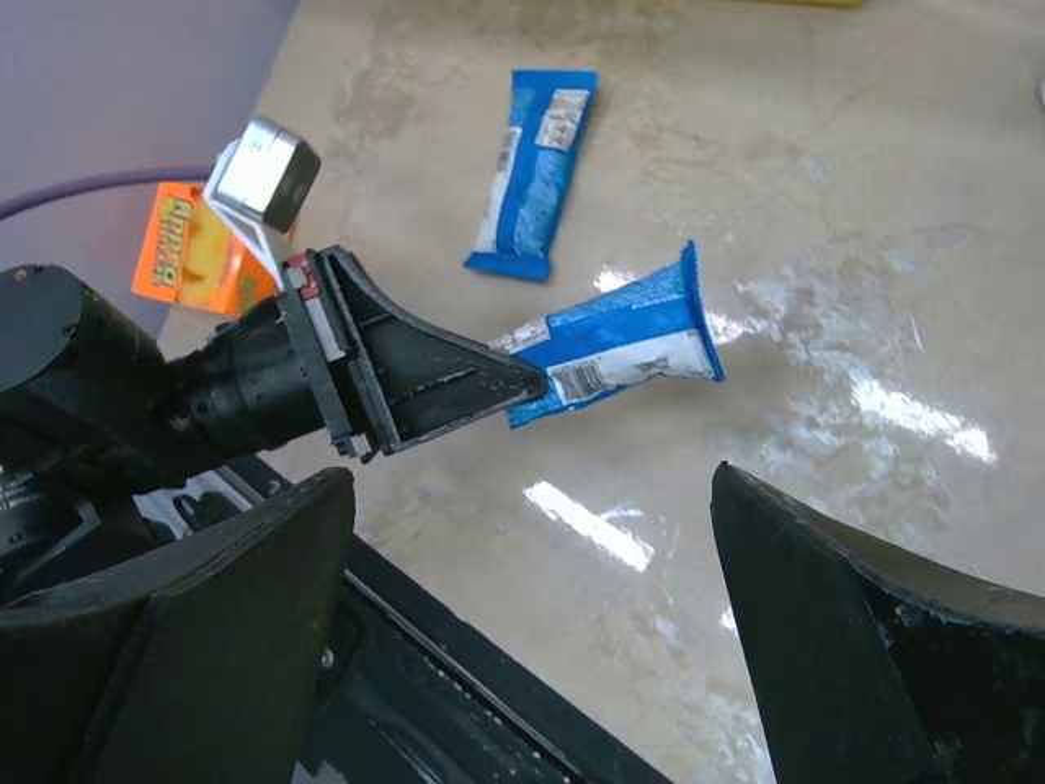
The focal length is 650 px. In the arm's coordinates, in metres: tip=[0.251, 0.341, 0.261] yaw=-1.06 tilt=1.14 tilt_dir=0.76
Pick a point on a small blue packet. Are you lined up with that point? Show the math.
Small blue packet: at (549, 98)
Spot straight below the gripper: (731, 509)
Offset right in the image ≈ -0.094 m
Offset up in the image ≈ 0.266 m
Image right, in the arm's axes = (cos(yaw), sin(yaw)) = (cos(-1.06), sin(-1.06)) = (0.489, -0.872)
Image up, in the arm's axes = (-sin(yaw), cos(yaw)) = (0.872, 0.489)
Move = offset right × image right + offset up × image up = -0.094 × (0.489, -0.872) + 0.266 × (0.872, 0.489) = (0.186, 0.212) m
Target = tip + move = (0.251, 0.341) + (0.186, 0.212) = (0.437, 0.553) m
Distance to move = √(0.186² + 0.212²) = 0.282 m
Lined up (within 0.02 m)? 0.282 ≥ 0.02, so no
